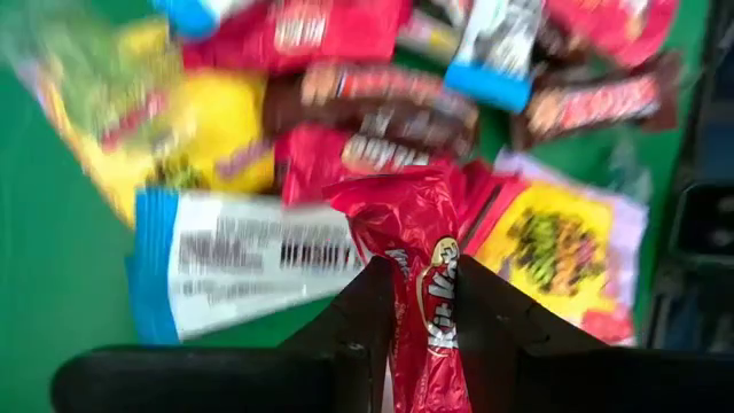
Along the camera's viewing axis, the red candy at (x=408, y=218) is 3.8 inches out.
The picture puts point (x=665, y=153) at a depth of 8.6 inches.
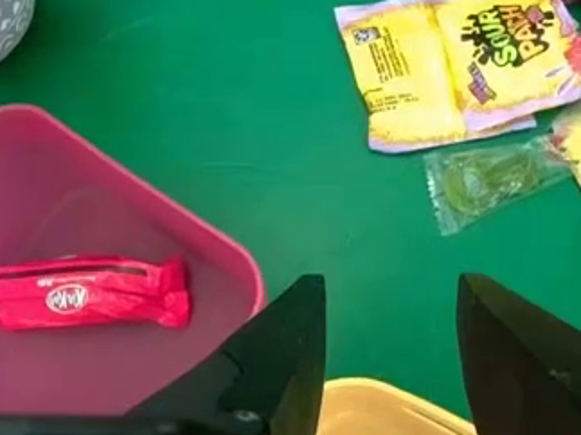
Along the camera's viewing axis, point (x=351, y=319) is 10.0 inches out.
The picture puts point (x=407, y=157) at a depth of 10.7 inches.
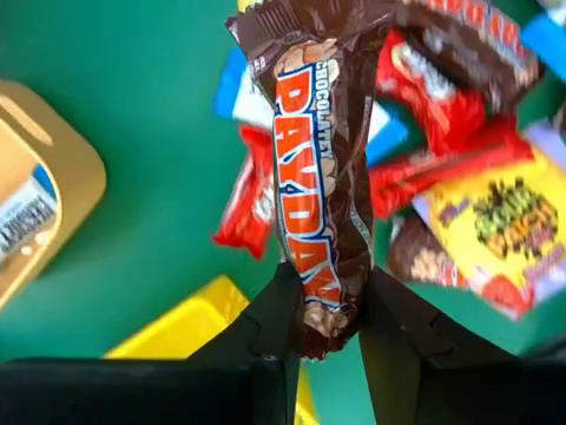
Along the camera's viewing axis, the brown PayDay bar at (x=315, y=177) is 3.3 inches out.
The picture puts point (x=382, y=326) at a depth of 2.9 inches.
